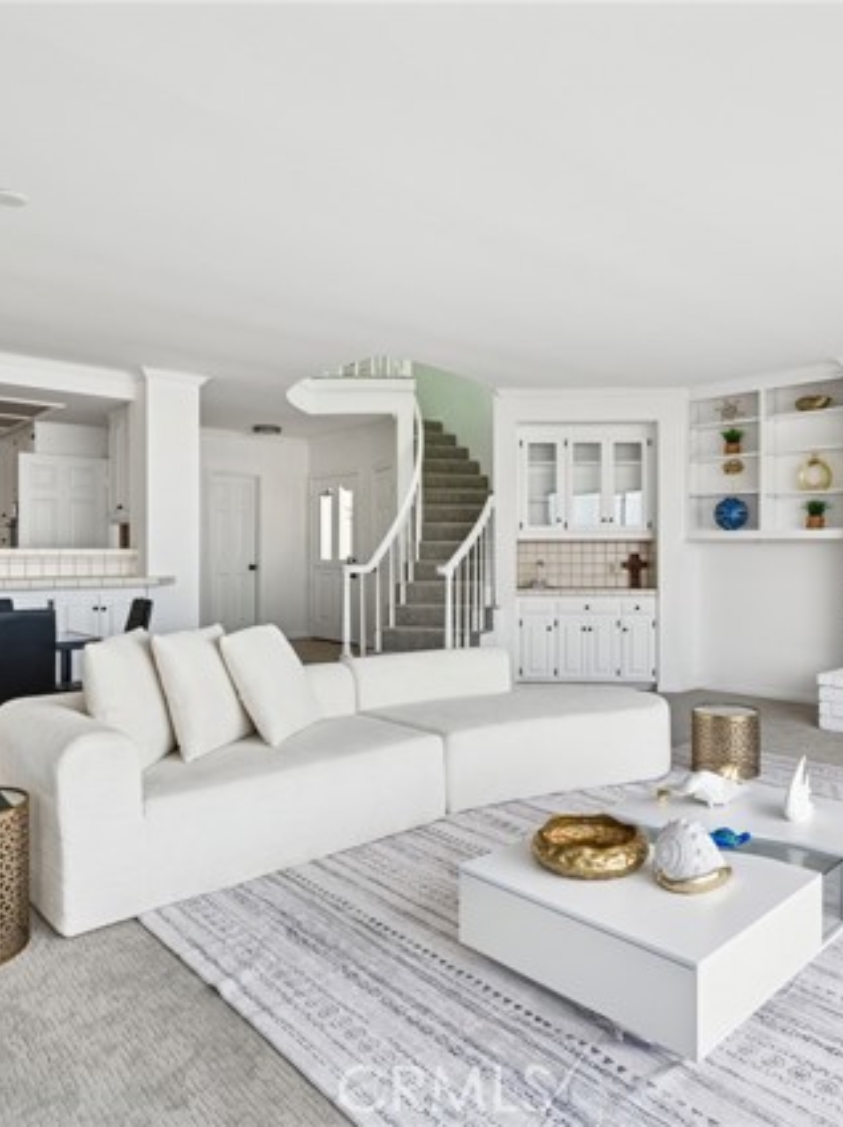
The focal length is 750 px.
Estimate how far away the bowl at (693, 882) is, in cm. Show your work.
Edge pixels: (655, 881), (731, 873)
True span: about 23.0 cm
Span in the image = sqrt((731 - 655)^2 + (881 - 873)^2) = 76 px
Depth = focal length * true span / span in the image = 750 * 23.0 / 76 = 227.0 cm
